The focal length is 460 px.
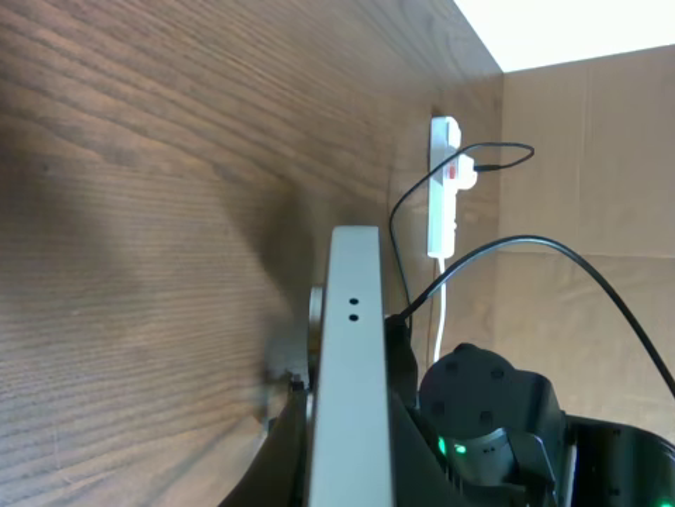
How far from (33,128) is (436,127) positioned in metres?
0.56

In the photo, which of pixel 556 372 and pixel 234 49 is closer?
pixel 234 49

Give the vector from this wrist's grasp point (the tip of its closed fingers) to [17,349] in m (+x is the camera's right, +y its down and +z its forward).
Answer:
(-0.161, 0.014, 0.135)

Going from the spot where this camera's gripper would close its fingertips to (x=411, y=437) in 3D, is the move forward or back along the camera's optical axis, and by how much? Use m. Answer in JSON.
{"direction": "back", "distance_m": 0.023}

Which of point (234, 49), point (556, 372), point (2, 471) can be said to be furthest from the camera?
point (556, 372)

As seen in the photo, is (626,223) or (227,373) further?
(626,223)

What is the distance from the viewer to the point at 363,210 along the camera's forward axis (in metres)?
0.52

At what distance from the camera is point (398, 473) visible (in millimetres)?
63

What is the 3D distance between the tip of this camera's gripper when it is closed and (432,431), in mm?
165

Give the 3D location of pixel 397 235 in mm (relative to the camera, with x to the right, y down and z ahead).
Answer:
(80, -23, 602)

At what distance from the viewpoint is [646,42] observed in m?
0.89

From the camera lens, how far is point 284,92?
39.5 cm

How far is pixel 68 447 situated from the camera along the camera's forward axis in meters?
0.25

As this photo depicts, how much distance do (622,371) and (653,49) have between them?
0.67 meters

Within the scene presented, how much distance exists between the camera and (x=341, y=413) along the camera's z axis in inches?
3.08

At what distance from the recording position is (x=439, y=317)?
754 millimetres

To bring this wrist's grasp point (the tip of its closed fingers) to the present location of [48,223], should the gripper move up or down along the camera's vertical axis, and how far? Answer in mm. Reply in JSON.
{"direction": "up", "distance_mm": 49}

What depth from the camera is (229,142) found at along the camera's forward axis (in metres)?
0.34

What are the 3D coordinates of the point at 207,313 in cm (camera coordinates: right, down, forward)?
(-9.3, 4.3, 33.2)

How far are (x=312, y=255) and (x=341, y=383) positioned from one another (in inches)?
14.10

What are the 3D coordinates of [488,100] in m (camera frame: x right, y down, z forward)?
(0.326, -0.328, 0.966)

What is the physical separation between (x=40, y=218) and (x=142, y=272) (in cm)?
6.6

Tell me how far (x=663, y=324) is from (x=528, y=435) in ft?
2.88

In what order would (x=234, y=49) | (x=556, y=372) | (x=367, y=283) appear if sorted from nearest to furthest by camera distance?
(x=367, y=283)
(x=234, y=49)
(x=556, y=372)

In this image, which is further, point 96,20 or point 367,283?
point 96,20

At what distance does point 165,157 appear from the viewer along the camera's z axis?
0.973ft

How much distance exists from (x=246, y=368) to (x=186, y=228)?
12.5 cm
